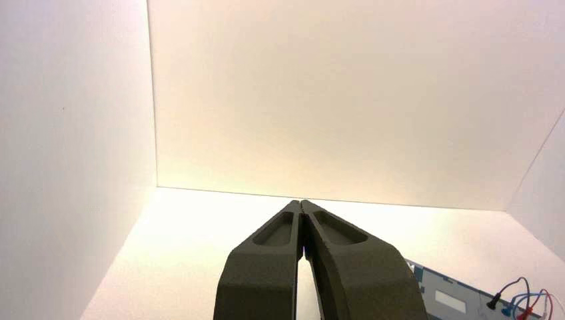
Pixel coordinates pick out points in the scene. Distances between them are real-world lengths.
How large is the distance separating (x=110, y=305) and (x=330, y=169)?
0.588 meters

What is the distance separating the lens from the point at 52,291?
39.5cm

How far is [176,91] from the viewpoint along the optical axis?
69.1cm

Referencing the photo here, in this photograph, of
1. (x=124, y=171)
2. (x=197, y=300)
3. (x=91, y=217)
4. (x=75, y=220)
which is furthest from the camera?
(x=124, y=171)

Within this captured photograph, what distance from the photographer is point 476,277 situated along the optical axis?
0.662 meters

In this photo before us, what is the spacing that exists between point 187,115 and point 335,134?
1.264 ft

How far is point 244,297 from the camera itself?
0.055 metres

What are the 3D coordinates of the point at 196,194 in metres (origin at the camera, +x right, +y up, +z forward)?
(-0.237, -0.095, 0.807)

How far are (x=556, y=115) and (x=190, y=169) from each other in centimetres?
102.3

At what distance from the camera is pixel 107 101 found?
0.487m

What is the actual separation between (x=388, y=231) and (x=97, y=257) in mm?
665

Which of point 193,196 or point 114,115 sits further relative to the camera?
point 193,196

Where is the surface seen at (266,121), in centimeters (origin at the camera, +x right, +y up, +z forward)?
(-4.0, 10.0, 74.3)

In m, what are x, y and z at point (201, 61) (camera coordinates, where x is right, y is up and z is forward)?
(-0.185, 0.230, 0.664)

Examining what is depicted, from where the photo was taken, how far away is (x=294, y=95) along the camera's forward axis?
0.716 metres

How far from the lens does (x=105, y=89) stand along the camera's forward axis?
47.6 centimetres

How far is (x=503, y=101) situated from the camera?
76.5 cm

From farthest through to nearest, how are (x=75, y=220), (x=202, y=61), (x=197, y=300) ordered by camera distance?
(x=202, y=61) > (x=197, y=300) > (x=75, y=220)

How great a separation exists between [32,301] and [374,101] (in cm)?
74.4

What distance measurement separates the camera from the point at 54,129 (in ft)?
1.179

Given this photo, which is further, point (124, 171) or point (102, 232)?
point (124, 171)

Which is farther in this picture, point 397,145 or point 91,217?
point 397,145

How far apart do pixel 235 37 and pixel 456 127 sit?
632mm
